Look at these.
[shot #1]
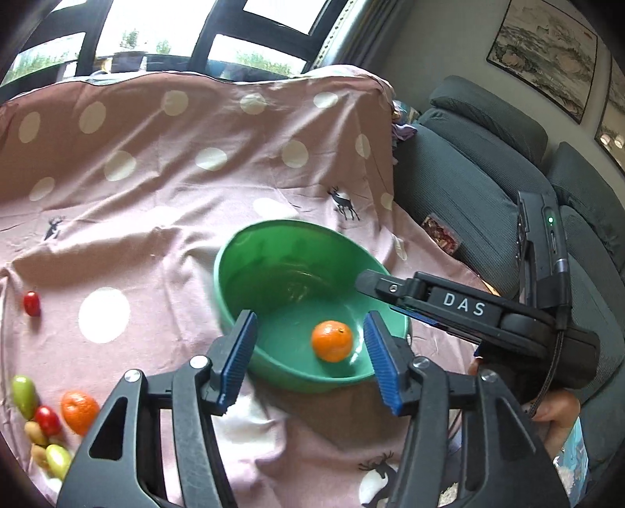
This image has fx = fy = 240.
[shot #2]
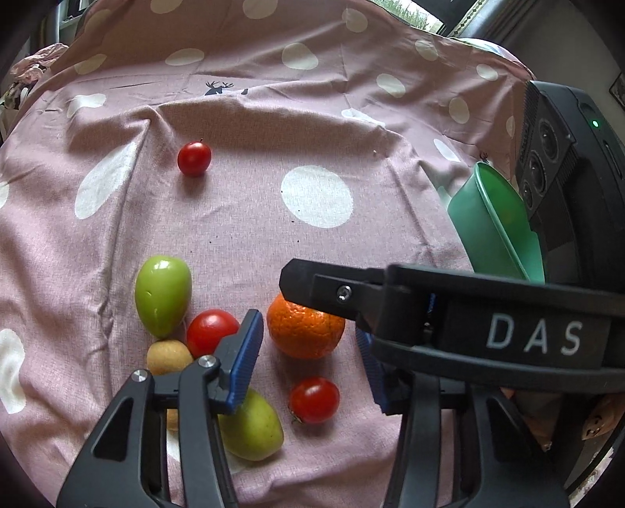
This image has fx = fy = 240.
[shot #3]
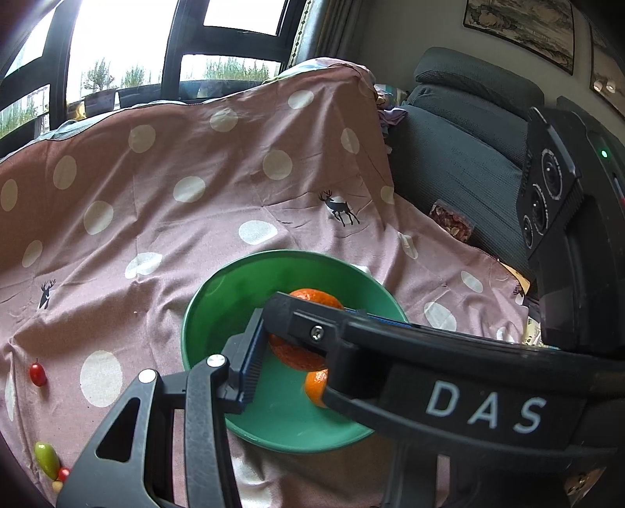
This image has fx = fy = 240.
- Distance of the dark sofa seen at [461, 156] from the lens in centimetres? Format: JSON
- {"value_cm": 55.8}
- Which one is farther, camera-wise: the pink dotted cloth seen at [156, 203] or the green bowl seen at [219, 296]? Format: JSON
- {"value": "pink dotted cloth"}
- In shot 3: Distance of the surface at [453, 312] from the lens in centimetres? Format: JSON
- {"value_cm": 35.9}
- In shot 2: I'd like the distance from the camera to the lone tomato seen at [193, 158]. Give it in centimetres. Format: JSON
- {"value_cm": 15.3}
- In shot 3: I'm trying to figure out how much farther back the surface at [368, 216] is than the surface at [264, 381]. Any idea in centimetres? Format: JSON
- {"value_cm": 30.6}
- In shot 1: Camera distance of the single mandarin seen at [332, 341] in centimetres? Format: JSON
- {"value_cm": 22.7}
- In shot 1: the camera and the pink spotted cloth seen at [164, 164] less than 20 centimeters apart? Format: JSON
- {"value": false}
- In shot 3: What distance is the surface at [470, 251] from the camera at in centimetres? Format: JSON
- {"value_cm": 49.4}
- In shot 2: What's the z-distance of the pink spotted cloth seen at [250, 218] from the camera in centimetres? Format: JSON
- {"value_cm": 16.9}
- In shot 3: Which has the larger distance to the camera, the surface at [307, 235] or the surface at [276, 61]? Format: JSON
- {"value": "surface at [276, 61]"}
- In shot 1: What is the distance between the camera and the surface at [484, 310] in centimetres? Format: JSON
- {"value_cm": 8.4}
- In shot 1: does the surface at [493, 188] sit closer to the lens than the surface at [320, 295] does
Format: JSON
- {"value": false}
